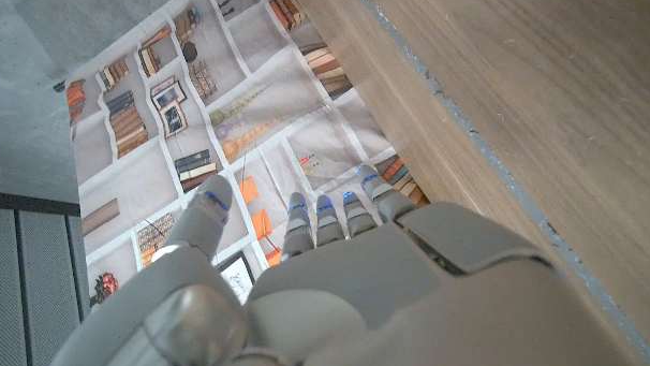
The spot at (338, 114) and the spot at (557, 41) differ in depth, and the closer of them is the spot at (557, 41).
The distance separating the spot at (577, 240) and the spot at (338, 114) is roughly forty-seven centimetres.
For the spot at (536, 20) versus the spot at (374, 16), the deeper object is the spot at (374, 16).
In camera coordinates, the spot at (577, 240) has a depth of twenty-one centimetres.
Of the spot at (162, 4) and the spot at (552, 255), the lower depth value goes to the spot at (552, 255).
